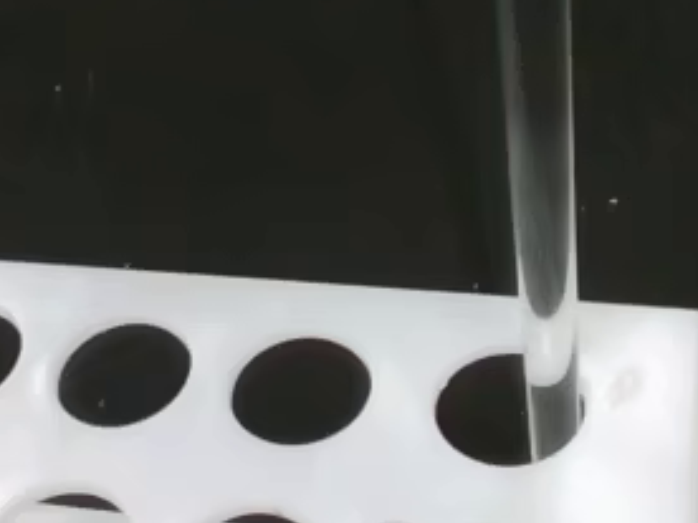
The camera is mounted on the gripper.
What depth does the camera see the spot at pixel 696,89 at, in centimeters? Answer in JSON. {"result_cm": 39.6}
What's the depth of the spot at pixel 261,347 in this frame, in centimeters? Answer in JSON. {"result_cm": 24.1}
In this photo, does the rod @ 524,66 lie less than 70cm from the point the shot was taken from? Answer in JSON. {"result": true}
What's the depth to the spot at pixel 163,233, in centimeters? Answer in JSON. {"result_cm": 38.2}
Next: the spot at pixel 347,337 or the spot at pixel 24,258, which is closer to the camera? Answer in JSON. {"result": "spot at pixel 347,337"}
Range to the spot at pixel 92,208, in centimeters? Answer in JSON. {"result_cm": 39.0}
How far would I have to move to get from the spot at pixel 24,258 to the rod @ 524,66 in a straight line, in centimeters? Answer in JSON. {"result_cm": 13.8}
